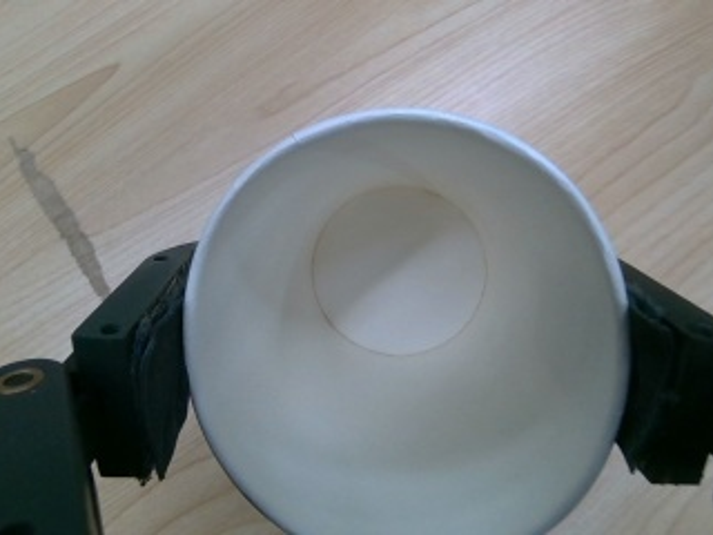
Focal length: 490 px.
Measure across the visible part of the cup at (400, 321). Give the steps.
True span ≈ 7.2 cm
Edges: (186, 321), (622, 321)
Span in pixels = 622 - 186 = 436 px
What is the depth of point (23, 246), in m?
0.187
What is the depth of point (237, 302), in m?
0.091
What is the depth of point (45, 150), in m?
0.193
